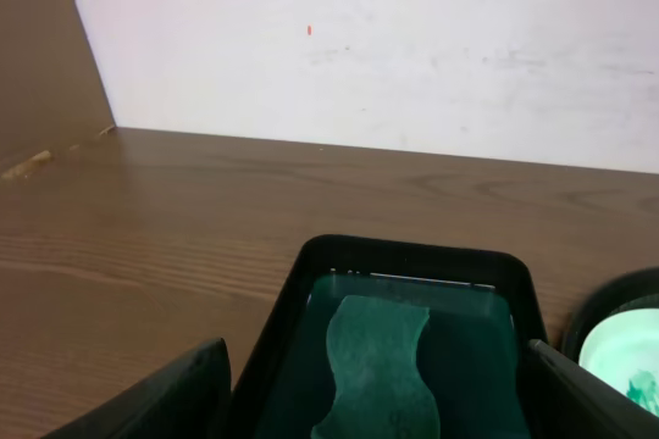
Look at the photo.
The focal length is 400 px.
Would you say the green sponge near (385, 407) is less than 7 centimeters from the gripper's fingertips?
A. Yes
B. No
B. No

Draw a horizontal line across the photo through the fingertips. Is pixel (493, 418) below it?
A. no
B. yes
B. yes

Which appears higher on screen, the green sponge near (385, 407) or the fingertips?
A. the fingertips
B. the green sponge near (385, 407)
A. the fingertips

